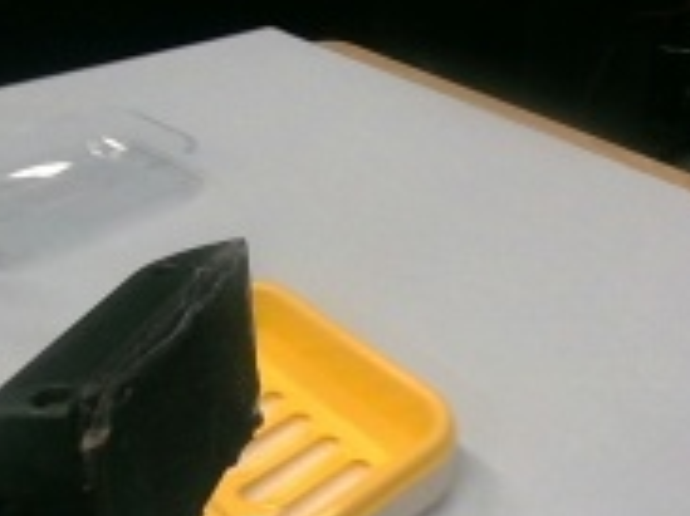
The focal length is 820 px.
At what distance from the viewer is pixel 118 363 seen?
64 millimetres

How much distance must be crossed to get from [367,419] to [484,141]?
0.307 metres

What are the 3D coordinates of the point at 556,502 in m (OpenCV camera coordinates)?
(0.079, 0.092, 0.299)

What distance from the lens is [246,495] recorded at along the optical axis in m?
0.297

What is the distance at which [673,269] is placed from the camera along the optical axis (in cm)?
42.9

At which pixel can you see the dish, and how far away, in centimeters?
(322,468), 30.6 centimeters

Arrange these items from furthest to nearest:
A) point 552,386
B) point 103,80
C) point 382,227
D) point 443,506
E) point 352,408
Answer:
point 103,80 > point 382,227 > point 552,386 > point 352,408 > point 443,506

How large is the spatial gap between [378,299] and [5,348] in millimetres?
166

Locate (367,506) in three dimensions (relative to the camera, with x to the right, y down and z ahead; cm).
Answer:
(0.8, 7.8, 26.0)

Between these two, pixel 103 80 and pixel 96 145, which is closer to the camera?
pixel 96 145

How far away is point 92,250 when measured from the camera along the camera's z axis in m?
0.456

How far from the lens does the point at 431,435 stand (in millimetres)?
280

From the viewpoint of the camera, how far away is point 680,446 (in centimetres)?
31.9

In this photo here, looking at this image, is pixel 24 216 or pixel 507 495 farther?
pixel 24 216

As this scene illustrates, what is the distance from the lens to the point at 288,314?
13.79 inches

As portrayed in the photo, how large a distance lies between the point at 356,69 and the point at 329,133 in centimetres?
13.1

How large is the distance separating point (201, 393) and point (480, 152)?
50.1 centimetres

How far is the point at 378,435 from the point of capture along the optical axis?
1.027 feet
